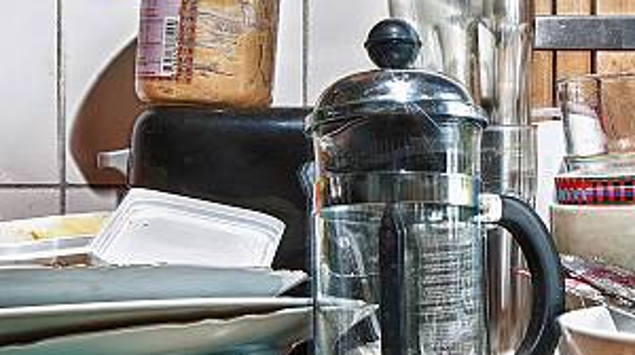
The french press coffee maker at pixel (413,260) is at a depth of 93.4 cm.
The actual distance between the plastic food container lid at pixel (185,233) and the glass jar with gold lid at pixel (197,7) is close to 18.5 cm.
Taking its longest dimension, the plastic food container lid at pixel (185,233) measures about 10.6 cm.
